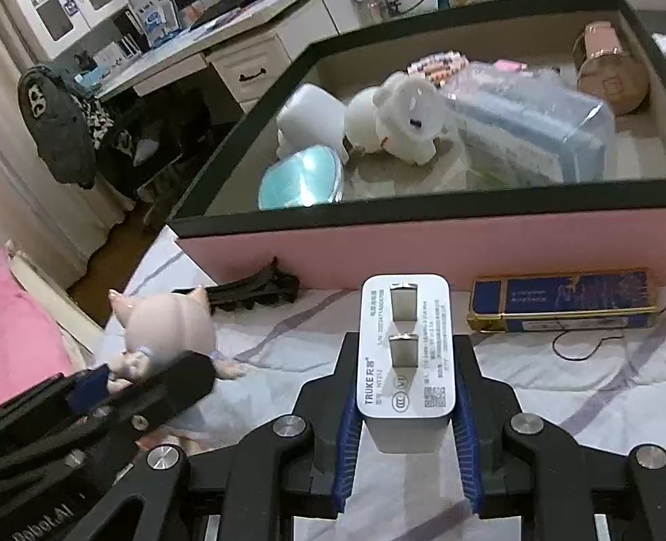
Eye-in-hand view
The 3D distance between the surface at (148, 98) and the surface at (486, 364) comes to one hundred eighty-nine centimetres.
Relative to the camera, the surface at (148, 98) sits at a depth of one hundred sixty-two centimetres.
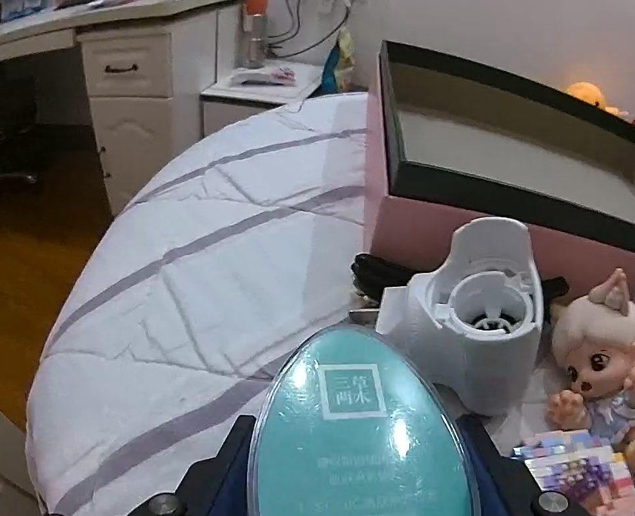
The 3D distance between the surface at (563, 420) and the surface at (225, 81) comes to one hundred twenty-four centimetres.
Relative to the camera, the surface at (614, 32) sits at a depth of ninety-three centimetres.
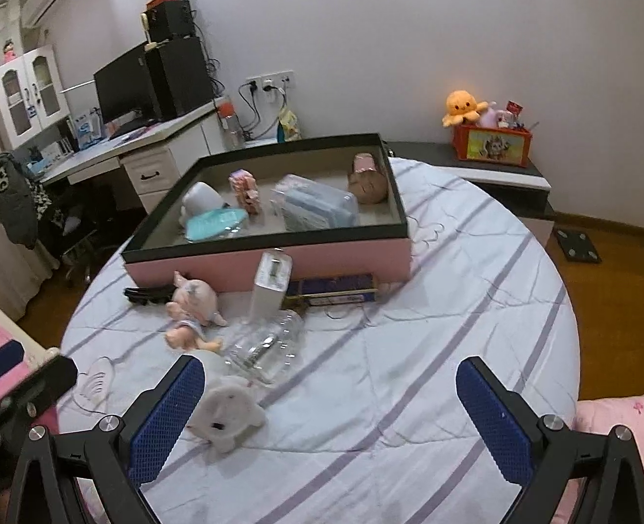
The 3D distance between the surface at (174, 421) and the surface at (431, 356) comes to seventeen centimetres.
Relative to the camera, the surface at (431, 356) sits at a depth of twenty centimetres.
